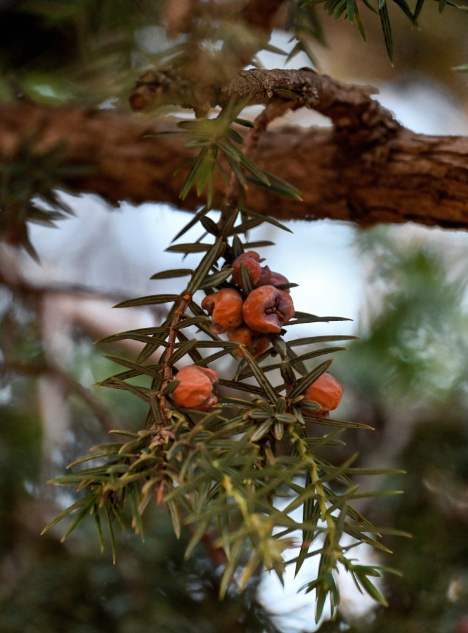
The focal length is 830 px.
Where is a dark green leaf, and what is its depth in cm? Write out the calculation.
Position in the image: (206, 265)
Opposite edges: (188, 292), (221, 240)
Apparent size = sqrt((221 - 188)^2 + (292 - 240)^2) = 62 px
True size: about 1.3 cm
Distance from the camera = focal length * true size / apparent size = 830 * 1.3 / 62 = 17.4 cm
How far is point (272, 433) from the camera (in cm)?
15.7
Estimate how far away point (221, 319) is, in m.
0.168
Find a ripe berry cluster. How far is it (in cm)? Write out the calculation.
Position in the image: (249, 332)
Opposite edges: (210, 407), (258, 254)
Apparent size = sqrt((258 - 210)^2 + (407 - 254)^2) = 160 px
True size: about 3.2 cm
Distance from the camera = focal length * true size / apparent size = 830 * 3.2 / 160 = 16.6 cm
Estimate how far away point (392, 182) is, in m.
0.228
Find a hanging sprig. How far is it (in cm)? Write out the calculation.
Position in the image: (232, 407)
Opposite edges: (194, 123), (251, 575)
Apparent size = sqrt((251 - 194)^2 + (575 - 123)^2) = 456 px
True size: about 8.8 cm
Distance from the camera = focal length * true size / apparent size = 830 * 8.8 / 456 = 16.0 cm
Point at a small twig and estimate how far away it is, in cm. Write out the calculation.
Position in the image: (169, 353)
Opposite edges: (156, 429), (184, 294)
Apparent size = sqrt((184 - 156)^2 + (429 - 294)^2) = 138 px
True size: about 2.7 cm
Distance from the camera = focal length * true size / apparent size = 830 * 2.7 / 138 = 16.2 cm
